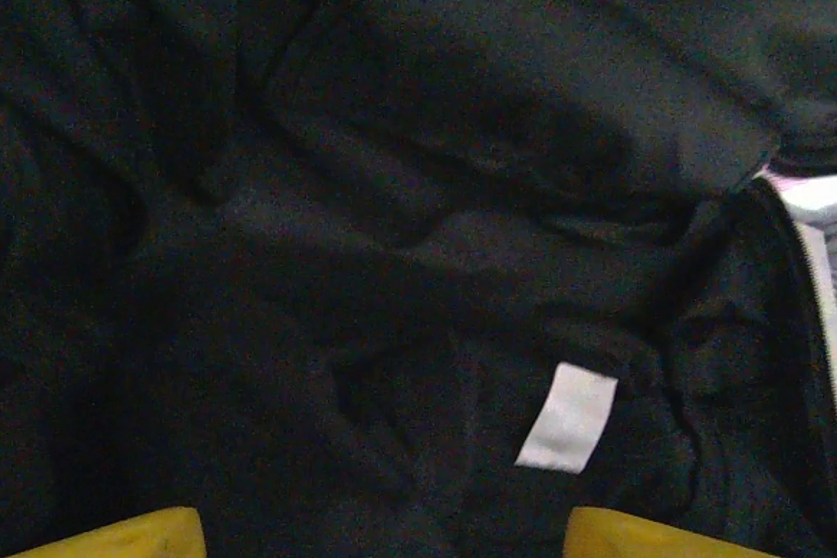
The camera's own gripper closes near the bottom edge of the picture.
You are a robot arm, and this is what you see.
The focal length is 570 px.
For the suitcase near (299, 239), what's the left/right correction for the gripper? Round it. 0.03 meters left.
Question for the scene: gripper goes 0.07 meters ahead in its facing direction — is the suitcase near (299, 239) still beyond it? Yes.
